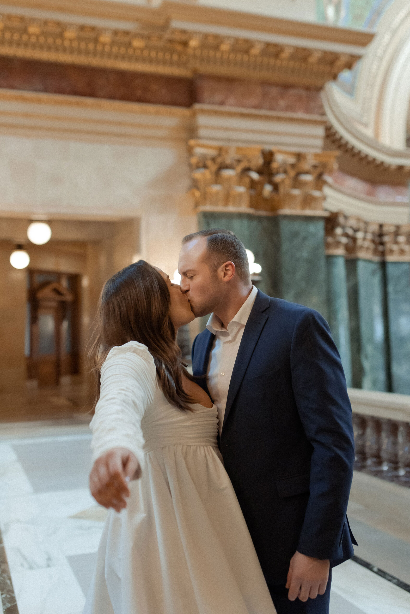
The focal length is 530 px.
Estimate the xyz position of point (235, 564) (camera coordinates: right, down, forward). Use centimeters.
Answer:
(10, 85, 175)

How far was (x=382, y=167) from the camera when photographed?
12.5 metres

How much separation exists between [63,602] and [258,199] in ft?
22.0

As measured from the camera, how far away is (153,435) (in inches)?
69.3

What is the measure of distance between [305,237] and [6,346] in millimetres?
8225

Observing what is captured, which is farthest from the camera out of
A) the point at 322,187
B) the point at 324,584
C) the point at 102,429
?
the point at 322,187

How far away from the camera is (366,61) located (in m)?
13.2

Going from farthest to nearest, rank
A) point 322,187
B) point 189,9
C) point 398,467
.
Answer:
point 322,187
point 189,9
point 398,467

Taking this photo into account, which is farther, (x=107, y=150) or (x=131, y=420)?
(x=107, y=150)

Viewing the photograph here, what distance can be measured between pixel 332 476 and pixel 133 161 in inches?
269

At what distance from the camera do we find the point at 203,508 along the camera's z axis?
5.58 feet

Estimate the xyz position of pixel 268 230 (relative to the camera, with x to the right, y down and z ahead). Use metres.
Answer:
(1.00, -1.21, 8.45)

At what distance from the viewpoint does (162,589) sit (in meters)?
1.62

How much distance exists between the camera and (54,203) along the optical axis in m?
7.41

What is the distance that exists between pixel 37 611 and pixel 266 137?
705cm

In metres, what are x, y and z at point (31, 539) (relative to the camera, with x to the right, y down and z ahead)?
(-1.29, 1.74, 3.98)

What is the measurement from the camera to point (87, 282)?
14.1 metres

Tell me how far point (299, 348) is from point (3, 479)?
4751 mm

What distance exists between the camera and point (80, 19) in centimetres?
699

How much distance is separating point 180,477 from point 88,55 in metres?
7.11

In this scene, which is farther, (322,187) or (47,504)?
(322,187)

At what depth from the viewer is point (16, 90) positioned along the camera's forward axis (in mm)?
7180
